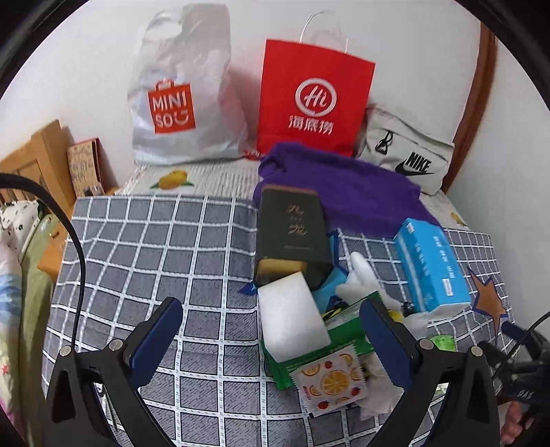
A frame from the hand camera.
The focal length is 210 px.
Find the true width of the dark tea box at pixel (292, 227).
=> 3.1 in.
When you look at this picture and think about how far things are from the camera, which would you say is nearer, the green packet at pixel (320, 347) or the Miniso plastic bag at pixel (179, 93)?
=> The green packet.
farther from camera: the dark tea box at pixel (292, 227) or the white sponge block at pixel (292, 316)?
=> The dark tea box.
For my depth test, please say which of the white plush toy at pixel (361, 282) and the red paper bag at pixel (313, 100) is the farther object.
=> The red paper bag.
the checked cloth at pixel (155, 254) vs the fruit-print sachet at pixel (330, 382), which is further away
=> The checked cloth.
